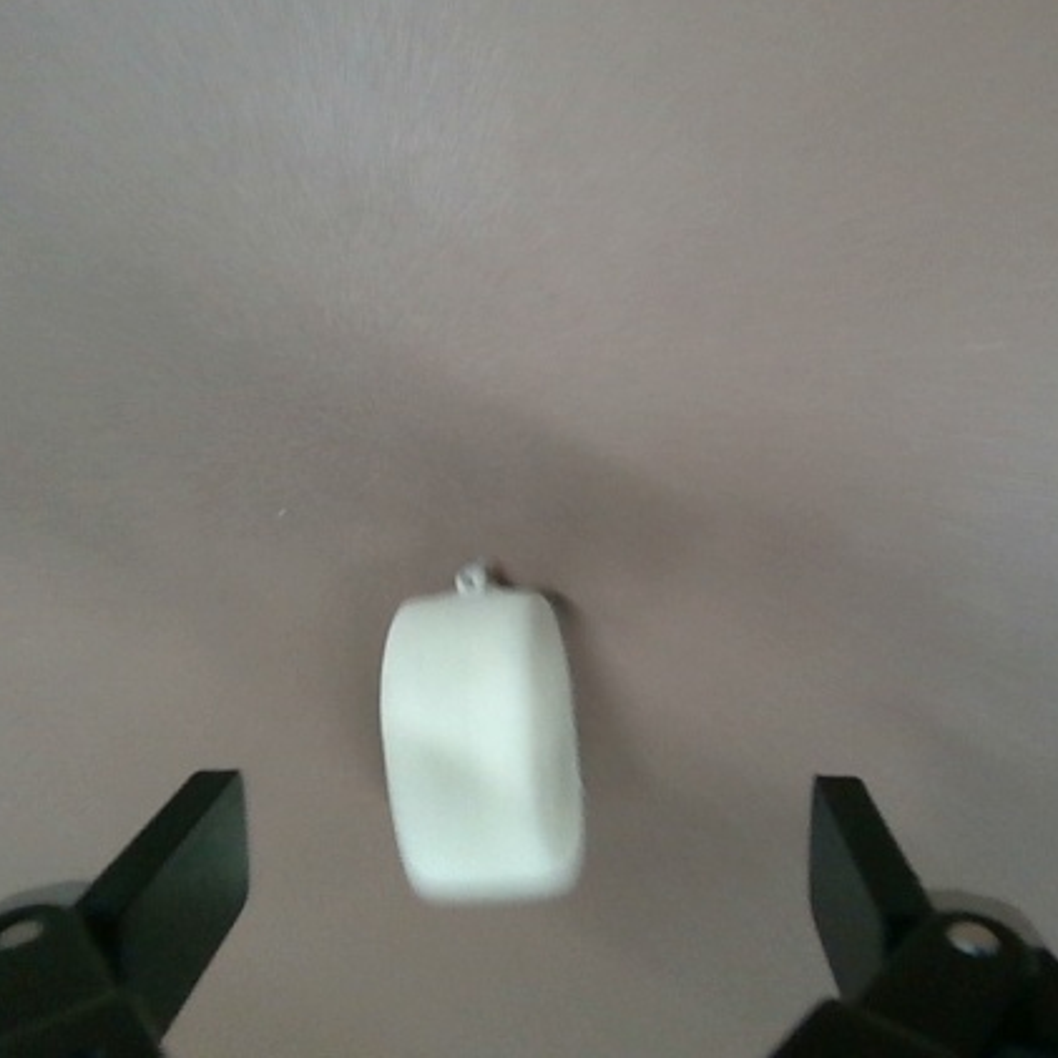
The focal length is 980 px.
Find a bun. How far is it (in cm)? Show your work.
Location: (483, 745)
Endpoints: (382, 745), (574, 725)
Apparent size = √((574 - 382)² + (745 - 725)²) = 193 px
Real size ≈ 3.8 cm
Distance from the camera = focal length · real size / apparent size = 980 · 3.8 / 193 = 19.3 cm
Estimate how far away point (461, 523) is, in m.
0.212
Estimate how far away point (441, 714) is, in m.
0.184
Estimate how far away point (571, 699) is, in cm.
20.9
